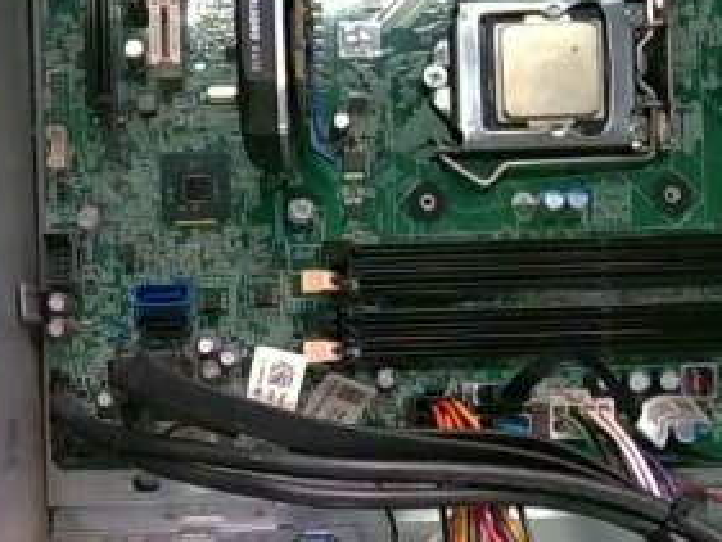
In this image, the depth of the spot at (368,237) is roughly 32 centimeters.
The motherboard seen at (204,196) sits 32 centimeters from the camera.
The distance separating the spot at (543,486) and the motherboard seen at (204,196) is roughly 14 centimeters.
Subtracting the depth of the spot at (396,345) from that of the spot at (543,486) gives -6 centimeters.
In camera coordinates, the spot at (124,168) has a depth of 32 centimeters.
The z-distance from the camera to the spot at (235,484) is 24 centimeters.
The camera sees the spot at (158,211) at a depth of 31 centimeters.
